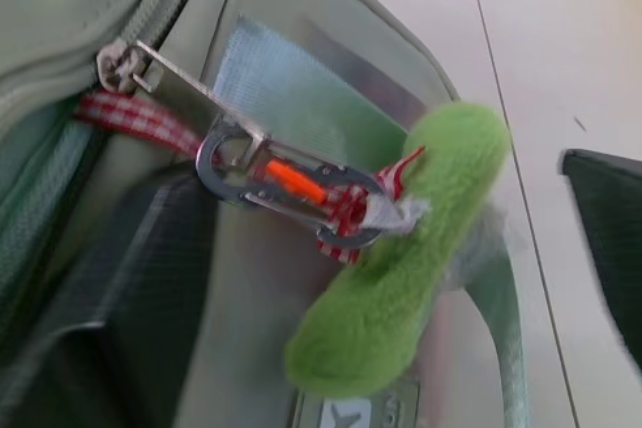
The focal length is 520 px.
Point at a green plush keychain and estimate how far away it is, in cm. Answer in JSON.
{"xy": [399, 255], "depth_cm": 9.3}
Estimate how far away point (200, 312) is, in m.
0.08
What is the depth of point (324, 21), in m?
0.15
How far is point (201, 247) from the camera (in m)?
0.08
